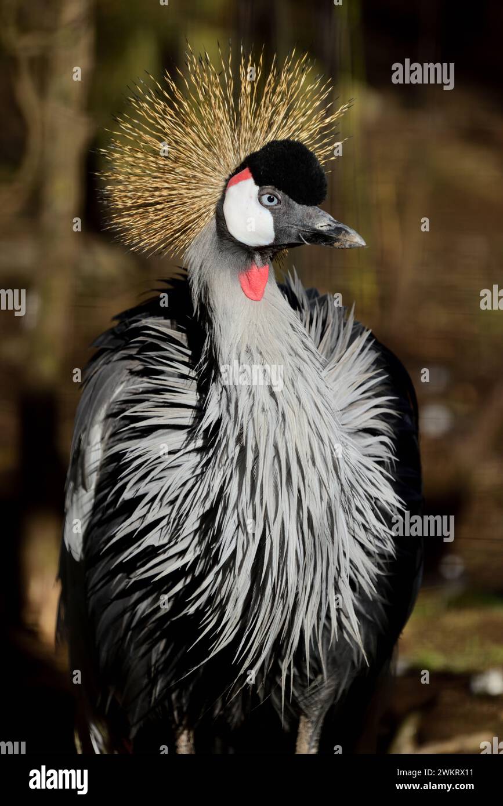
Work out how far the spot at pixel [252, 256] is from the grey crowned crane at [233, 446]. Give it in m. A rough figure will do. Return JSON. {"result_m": 0.13}
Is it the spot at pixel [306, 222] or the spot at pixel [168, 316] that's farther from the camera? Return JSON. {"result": "spot at pixel [168, 316]"}
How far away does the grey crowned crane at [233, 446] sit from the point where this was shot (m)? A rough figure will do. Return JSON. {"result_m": 0.95}
